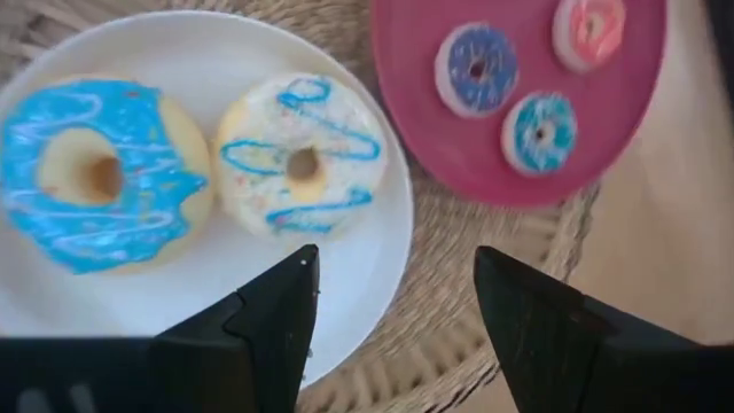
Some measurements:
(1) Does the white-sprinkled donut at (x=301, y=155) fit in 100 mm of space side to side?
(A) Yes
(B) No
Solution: (A) Yes
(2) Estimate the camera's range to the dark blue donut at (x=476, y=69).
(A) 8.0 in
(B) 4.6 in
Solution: (A) 8.0 in
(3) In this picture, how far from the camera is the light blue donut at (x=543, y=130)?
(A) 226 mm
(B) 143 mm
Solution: (A) 226 mm
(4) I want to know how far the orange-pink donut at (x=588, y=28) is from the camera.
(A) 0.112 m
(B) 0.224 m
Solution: (B) 0.224 m
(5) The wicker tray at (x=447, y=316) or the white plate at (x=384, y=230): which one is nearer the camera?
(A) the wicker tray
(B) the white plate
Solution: (B) the white plate
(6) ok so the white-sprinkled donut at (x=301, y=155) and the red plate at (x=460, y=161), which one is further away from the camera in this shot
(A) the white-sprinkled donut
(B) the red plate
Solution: (B) the red plate
